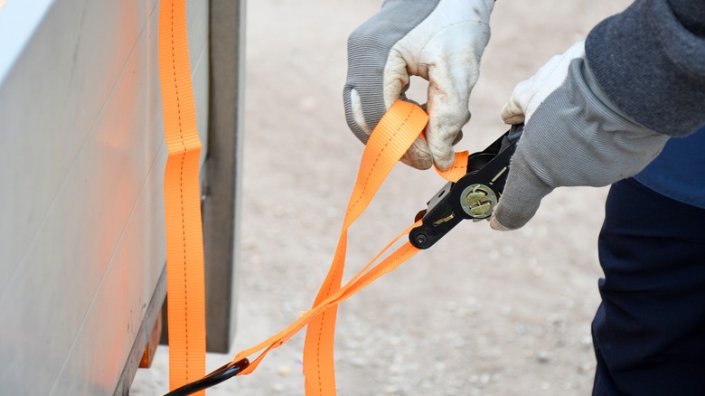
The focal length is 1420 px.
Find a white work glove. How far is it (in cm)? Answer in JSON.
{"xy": [568, 137], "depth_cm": 99.8}
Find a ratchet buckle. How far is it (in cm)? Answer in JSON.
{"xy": [468, 192], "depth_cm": 106.2}
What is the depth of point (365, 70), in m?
1.053
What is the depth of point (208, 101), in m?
1.356
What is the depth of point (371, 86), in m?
1.051
